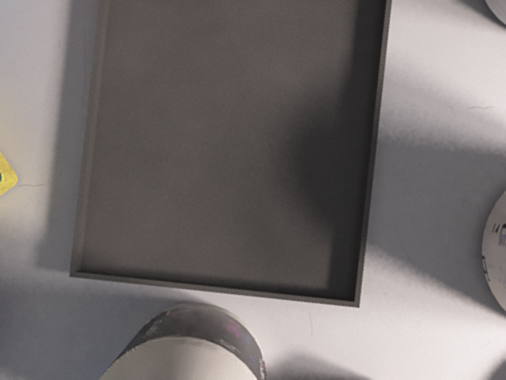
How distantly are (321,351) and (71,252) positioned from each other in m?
0.11

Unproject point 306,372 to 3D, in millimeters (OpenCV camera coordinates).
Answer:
(23, 78, 429)

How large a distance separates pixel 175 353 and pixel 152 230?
0.427 ft

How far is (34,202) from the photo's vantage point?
429mm

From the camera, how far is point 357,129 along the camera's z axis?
0.43 m

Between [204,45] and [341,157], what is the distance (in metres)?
0.07

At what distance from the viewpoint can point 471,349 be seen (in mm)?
429

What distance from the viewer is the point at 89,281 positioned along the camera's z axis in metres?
0.43

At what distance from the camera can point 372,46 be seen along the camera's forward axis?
42.7 centimetres

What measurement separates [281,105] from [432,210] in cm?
7.8

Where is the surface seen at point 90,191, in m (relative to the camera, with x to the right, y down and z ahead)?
(-0.069, 0.001, 0.426)

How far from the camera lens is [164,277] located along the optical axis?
426mm

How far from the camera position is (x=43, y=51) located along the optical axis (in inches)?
16.91

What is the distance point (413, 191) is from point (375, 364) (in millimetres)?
75

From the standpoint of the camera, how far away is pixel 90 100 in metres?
0.41

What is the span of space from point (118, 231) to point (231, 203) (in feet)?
0.16

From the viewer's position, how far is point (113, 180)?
1.398ft

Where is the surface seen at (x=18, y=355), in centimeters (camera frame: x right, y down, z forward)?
(-10.0, 7.0, 42.8)
